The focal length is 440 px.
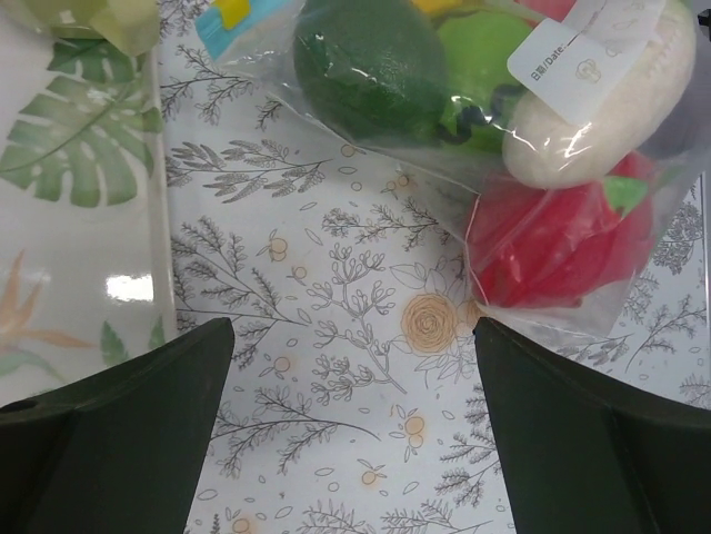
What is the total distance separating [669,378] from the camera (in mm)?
335

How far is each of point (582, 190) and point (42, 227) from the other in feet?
0.871

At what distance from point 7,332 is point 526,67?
26.6 centimetres

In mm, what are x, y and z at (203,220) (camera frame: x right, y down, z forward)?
(-86, -29, 245)

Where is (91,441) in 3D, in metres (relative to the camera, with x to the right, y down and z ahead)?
(-0.044, 0.028, 0.072)

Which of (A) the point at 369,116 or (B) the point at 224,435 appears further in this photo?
(B) the point at 224,435

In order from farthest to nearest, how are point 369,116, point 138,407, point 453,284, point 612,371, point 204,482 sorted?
point 612,371
point 453,284
point 204,482
point 369,116
point 138,407

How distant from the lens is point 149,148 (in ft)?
0.772

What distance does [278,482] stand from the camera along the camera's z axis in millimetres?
252

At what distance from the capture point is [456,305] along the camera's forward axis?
0.287 meters

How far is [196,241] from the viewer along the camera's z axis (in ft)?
0.798

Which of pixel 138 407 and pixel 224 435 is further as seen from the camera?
pixel 224 435

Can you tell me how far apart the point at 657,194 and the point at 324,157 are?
0.184 meters

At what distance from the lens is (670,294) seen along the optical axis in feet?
1.110

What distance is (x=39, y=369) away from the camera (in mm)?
217

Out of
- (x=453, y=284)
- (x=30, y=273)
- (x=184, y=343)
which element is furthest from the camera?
(x=453, y=284)

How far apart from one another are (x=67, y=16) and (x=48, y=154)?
2.60 inches

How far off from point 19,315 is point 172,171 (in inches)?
4.13

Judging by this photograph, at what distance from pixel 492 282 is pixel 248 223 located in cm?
13.9

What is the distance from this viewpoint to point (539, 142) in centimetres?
17.2

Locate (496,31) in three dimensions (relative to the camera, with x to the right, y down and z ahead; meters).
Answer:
(0.060, -0.102, 0.184)

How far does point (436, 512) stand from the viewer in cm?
27.9

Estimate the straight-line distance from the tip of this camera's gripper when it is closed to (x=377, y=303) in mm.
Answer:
124

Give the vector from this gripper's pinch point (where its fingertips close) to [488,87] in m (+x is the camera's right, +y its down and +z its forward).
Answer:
(0.055, -0.093, 0.026)

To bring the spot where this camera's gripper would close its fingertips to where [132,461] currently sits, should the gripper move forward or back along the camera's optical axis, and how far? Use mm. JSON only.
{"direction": "back", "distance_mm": 64}

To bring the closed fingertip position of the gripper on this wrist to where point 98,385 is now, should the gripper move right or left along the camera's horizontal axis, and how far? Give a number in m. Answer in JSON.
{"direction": "left", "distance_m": 0.050}

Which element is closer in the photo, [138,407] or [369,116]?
[138,407]
